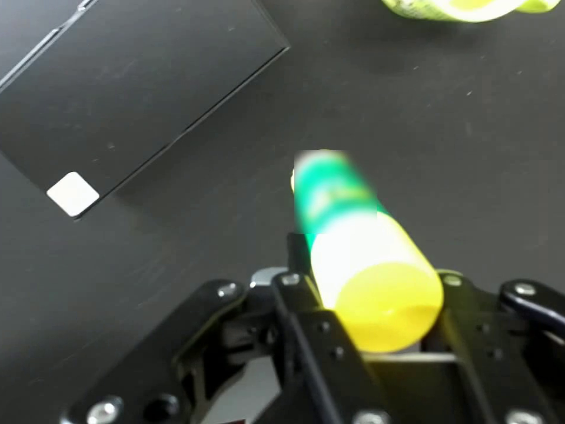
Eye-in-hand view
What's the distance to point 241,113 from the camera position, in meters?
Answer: Roughly 0.381 meters.
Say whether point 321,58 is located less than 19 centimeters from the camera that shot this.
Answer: No.
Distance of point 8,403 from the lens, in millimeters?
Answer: Roughly 494 millimeters.
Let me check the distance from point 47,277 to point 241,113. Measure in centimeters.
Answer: Roughly 25.7 centimeters.
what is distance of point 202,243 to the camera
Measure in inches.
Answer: Roughly 16.9 inches.
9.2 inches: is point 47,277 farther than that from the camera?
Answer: Yes.
